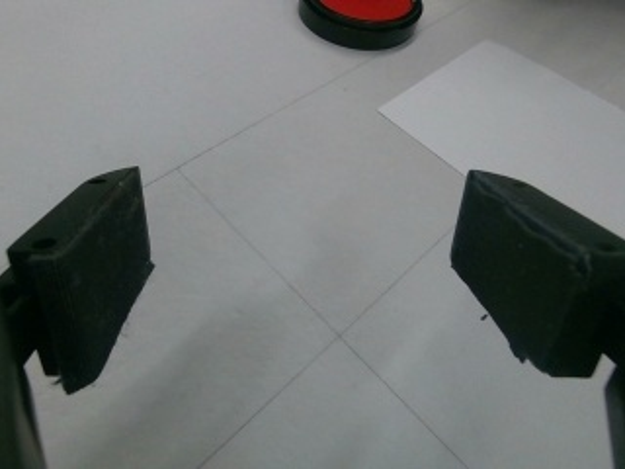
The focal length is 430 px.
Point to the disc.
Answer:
(360, 12)

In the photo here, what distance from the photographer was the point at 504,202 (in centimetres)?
9.1

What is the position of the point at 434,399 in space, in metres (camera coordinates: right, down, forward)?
(0.038, 0.052, 0.137)

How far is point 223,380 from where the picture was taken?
0.129 m

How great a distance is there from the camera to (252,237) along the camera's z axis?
6.23 inches

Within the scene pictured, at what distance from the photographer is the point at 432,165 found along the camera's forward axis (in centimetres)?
19.4

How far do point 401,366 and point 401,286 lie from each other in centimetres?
2.9

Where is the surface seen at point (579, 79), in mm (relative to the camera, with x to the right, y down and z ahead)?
(146, -86, 247)

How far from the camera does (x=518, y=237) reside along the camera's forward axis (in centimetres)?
8.7

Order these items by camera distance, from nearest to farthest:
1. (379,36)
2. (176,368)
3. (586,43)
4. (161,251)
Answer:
(176,368), (161,251), (379,36), (586,43)

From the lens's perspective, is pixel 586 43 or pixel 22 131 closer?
pixel 22 131

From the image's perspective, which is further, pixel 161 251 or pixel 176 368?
pixel 161 251

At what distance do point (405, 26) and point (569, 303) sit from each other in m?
0.197

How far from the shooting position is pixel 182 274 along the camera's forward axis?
0.145 meters

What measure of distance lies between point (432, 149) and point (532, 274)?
12.5cm

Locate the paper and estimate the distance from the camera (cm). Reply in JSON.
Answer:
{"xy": [563, 147], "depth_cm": 21.3}

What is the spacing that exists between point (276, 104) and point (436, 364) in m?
0.131

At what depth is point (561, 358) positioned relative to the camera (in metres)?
0.080

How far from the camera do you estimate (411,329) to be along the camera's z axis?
14.9cm
